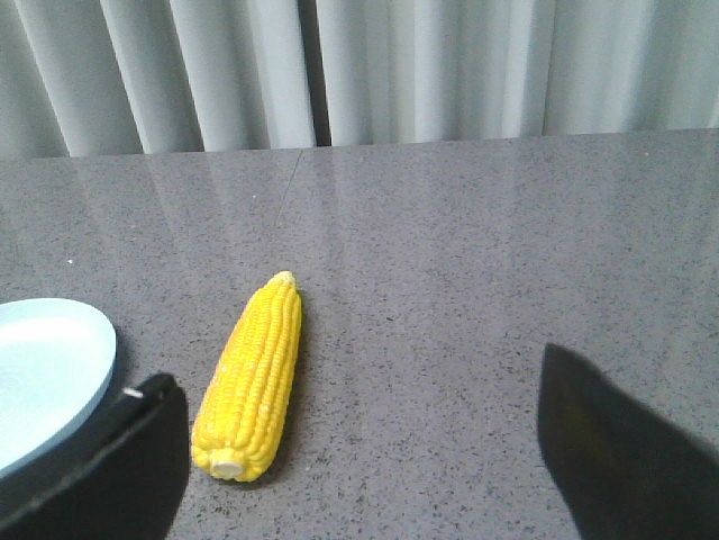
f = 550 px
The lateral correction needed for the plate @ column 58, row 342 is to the left.
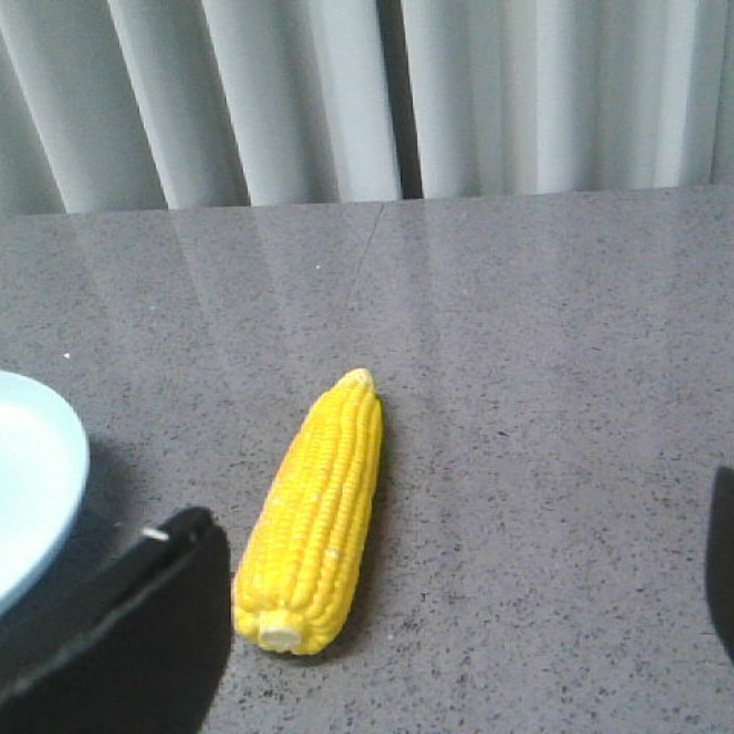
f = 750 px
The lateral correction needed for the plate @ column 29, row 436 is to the left.
